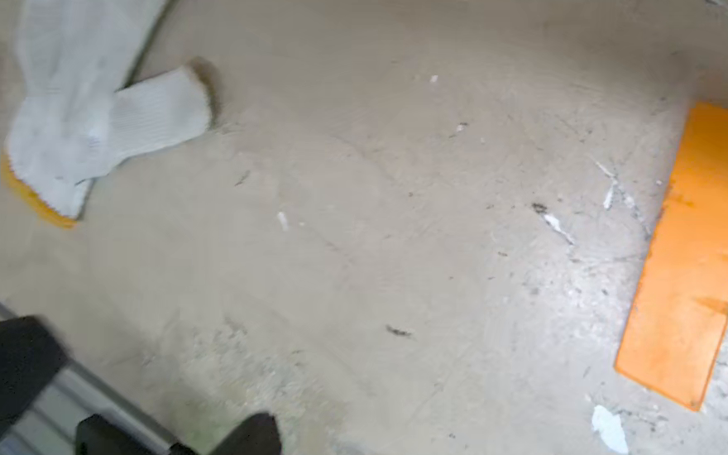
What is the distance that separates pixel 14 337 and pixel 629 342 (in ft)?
0.550

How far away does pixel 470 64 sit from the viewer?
0.200 metres

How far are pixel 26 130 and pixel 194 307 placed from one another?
0.455 feet

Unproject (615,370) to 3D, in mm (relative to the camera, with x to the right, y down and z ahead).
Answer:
(83, 44, 180)

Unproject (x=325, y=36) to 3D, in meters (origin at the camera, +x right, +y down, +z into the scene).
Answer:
(-0.015, -0.076, 0.240)

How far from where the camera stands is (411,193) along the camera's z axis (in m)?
0.231

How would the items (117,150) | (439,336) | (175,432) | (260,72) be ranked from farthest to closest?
(175,432) → (117,150) → (260,72) → (439,336)

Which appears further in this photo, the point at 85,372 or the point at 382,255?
the point at 85,372

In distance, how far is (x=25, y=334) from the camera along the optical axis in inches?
6.64

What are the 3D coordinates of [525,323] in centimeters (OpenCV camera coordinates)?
(6.2, 3.4, 21.2)

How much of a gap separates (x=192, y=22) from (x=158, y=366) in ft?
0.590

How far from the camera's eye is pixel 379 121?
233mm

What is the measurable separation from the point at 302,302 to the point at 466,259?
3.63 inches

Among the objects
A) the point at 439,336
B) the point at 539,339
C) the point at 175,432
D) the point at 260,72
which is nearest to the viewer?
the point at 539,339

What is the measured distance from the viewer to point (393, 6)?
0.216 metres

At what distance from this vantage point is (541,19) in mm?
179

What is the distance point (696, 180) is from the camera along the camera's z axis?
14.8 centimetres

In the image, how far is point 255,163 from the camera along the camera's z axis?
28.2cm

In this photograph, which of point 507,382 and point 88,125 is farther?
point 88,125

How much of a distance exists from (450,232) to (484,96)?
0.053 m

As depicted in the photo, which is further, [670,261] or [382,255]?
[382,255]

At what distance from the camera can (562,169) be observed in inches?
7.40

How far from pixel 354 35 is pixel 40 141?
216 millimetres
